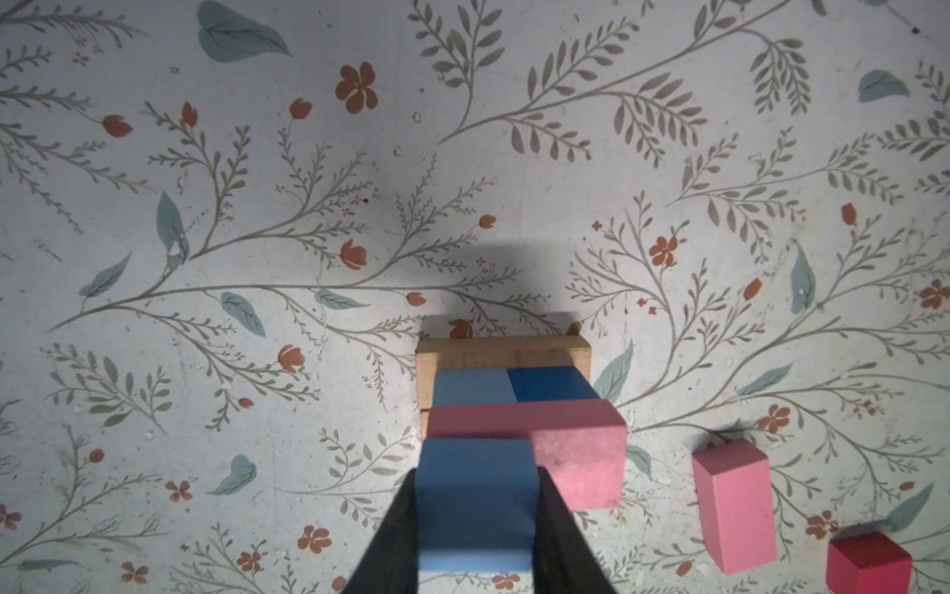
<question>Lateral offset direction of the red cube near x=870, y=564 relative to the TCP: left or right?</question>
<answer>right</answer>
<question>Forward distance along the approach axis, fingertips to the red cube near x=870, y=564?</question>
<answer>3.6cm</answer>
<question>In the gripper frame, how far must I translate up or down so I'm aligned with the red cube near x=870, y=564?</question>
<answer>down 11.2cm</answer>
